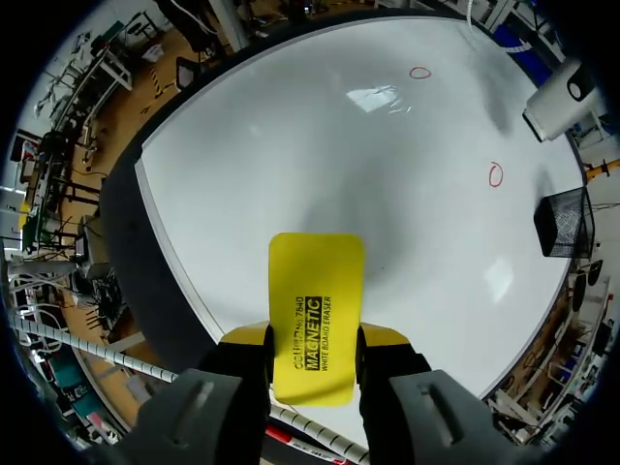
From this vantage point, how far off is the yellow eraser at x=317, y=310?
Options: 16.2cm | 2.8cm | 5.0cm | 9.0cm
9.0cm
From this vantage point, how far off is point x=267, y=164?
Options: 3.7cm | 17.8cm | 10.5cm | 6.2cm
17.8cm
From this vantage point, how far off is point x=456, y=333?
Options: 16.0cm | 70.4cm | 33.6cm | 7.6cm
16.0cm
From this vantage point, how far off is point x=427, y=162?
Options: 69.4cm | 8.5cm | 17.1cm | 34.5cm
17.1cm
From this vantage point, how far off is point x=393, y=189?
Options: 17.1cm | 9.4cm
17.1cm
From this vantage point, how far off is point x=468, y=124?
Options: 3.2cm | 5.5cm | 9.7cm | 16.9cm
16.9cm
